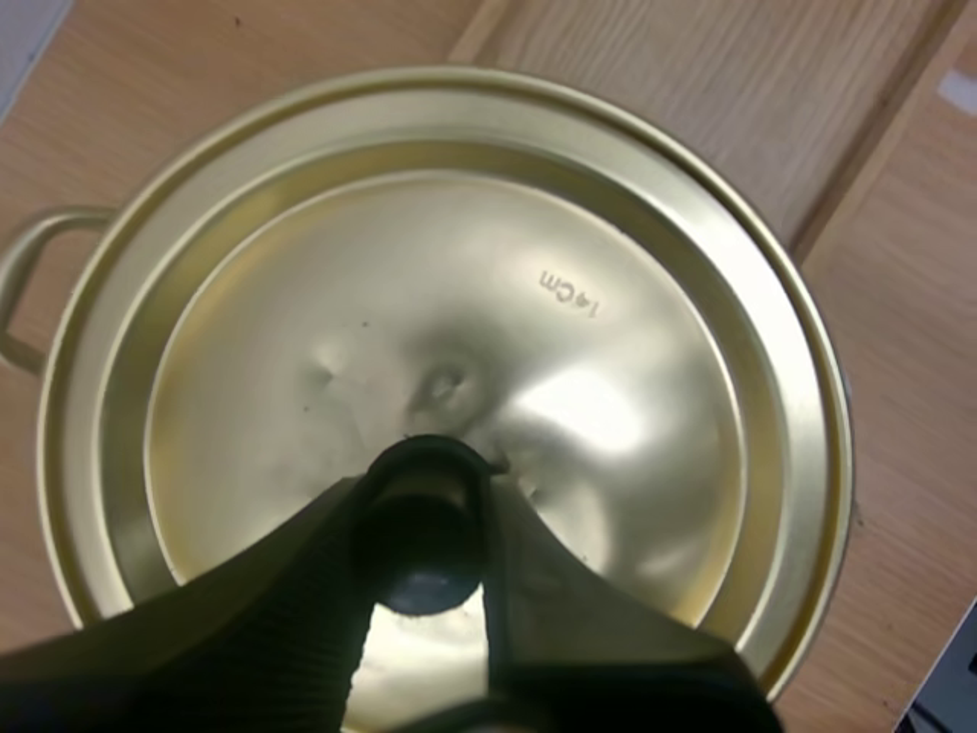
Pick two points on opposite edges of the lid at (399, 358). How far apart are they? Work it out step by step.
Actual span: about 16.6 cm
Endpoints: (63, 323), (844, 405)
Span in the image = sqrt((844 - 63)^2 + (405 - 323)^2) = 785 px
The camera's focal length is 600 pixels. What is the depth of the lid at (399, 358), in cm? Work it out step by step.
Distance from the camera = focal length * actual span / span in the image = 600 * 16.6 / 785 = 12.7 cm
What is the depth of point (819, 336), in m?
0.122
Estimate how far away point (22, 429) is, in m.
0.243
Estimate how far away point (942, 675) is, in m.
0.252
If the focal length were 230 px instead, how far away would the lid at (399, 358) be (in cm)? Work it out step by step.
Distance from the camera = focal length * actual span / span in the image = 230 * 16.6 / 785 = 4.9 cm
